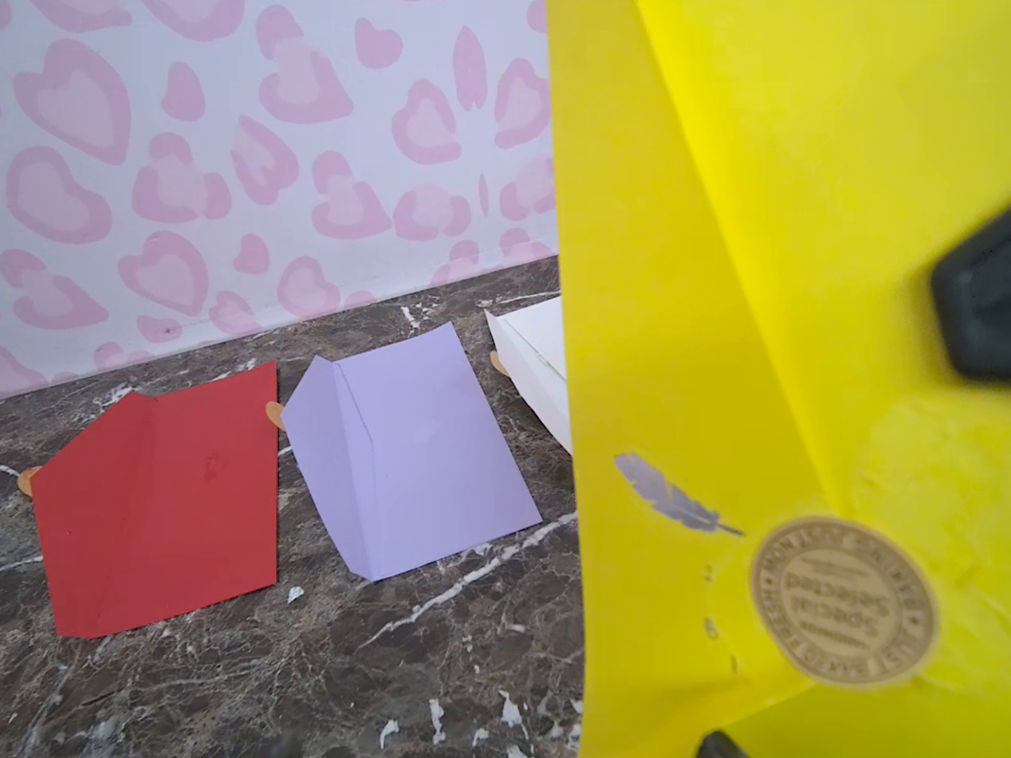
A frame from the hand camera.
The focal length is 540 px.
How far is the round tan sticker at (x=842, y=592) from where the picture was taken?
The round tan sticker at (x=842, y=592) has a depth from the camera of 3.1 inches.
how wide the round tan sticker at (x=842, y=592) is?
In reality, the round tan sticker at (x=842, y=592) is 0.8 inches wide.
